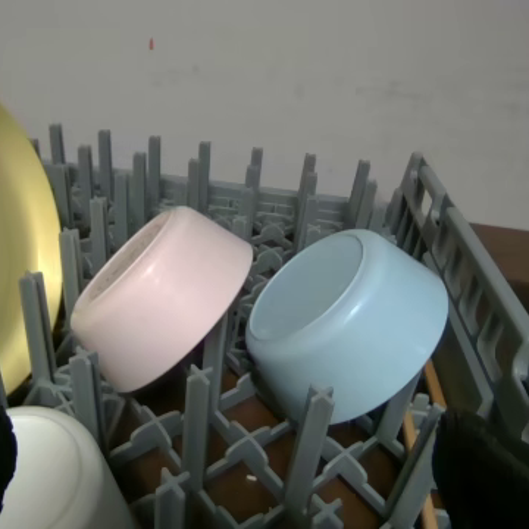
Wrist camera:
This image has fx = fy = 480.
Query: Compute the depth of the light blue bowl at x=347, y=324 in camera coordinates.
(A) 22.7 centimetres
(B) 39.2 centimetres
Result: (A) 22.7 centimetres
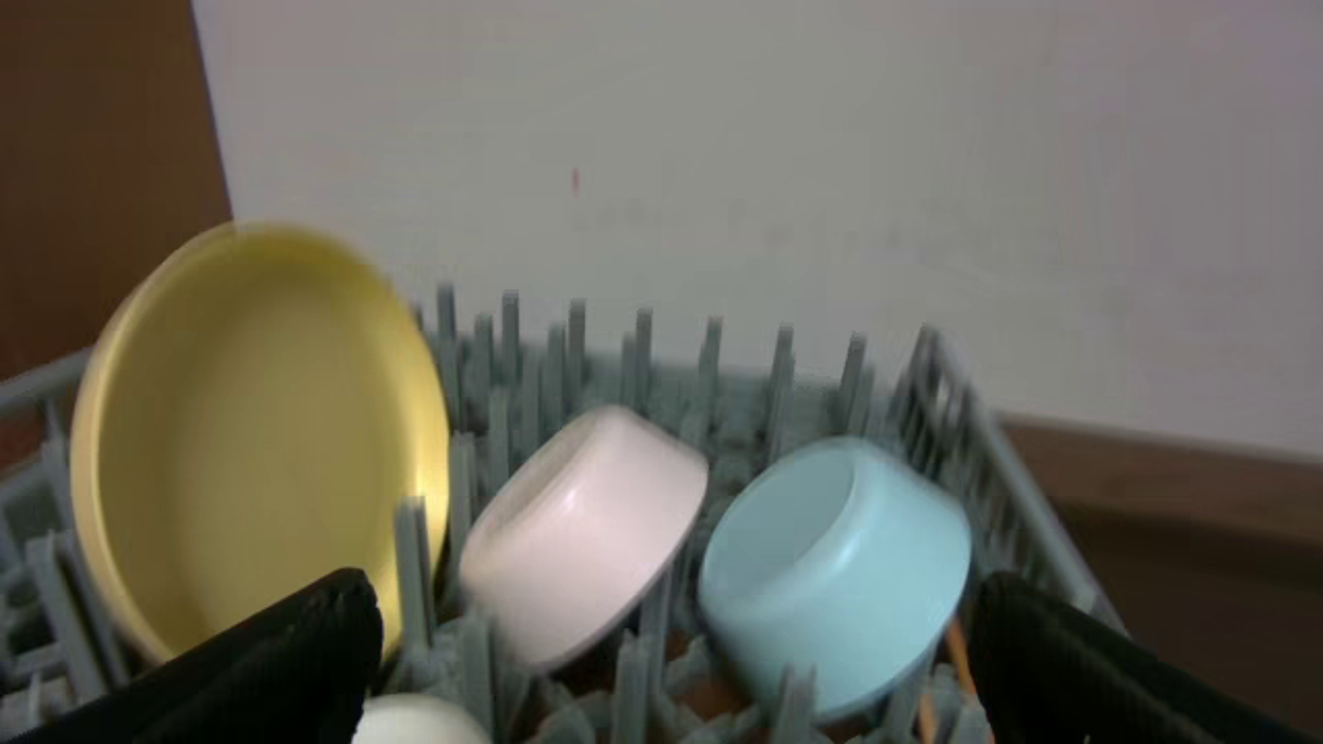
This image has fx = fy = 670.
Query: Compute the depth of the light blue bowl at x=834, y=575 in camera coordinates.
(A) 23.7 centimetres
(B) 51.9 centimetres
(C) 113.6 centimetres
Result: (A) 23.7 centimetres
